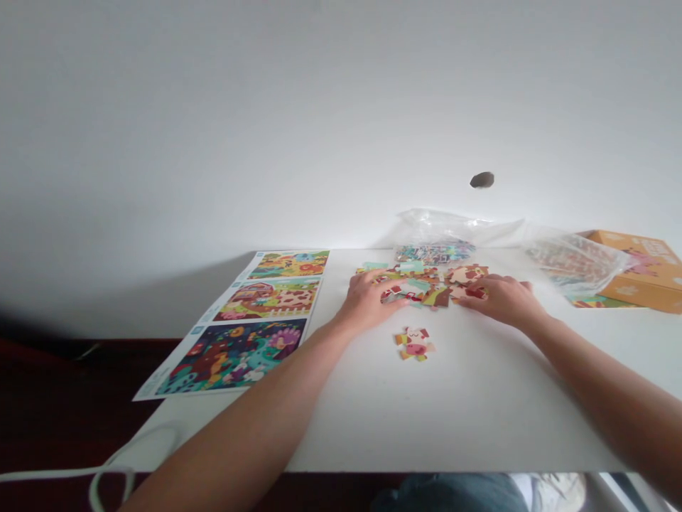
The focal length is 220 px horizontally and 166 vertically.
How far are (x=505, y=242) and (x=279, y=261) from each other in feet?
1.702

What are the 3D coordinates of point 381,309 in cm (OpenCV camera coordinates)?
(6.2, 10.8, 33.4)

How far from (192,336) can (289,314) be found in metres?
0.138

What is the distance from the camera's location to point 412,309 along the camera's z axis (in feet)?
1.162

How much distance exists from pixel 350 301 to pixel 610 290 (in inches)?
17.23

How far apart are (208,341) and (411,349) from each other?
300 millimetres

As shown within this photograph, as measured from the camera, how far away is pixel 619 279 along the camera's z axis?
0.250 meters

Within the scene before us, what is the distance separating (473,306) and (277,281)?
375mm

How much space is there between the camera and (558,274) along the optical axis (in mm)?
313

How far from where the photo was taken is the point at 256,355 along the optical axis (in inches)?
13.87

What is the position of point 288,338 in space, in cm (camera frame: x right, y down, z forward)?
(-7.3, 16.1, 36.7)

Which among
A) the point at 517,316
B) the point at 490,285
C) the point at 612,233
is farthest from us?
the point at 612,233

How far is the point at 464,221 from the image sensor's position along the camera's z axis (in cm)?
42.3

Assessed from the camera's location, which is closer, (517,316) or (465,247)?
(517,316)

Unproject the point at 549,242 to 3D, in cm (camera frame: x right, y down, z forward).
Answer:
(38.0, -3.2, 32.3)

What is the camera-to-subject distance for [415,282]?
0.393 metres

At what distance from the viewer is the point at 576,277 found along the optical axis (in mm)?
286

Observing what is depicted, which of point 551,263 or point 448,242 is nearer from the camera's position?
point 551,263

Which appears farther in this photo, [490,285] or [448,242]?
[448,242]

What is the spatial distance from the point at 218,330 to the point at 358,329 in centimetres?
22.8

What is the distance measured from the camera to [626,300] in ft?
0.841

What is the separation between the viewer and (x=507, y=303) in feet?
0.838

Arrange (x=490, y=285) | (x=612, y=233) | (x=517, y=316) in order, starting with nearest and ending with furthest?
(x=517, y=316) → (x=490, y=285) → (x=612, y=233)
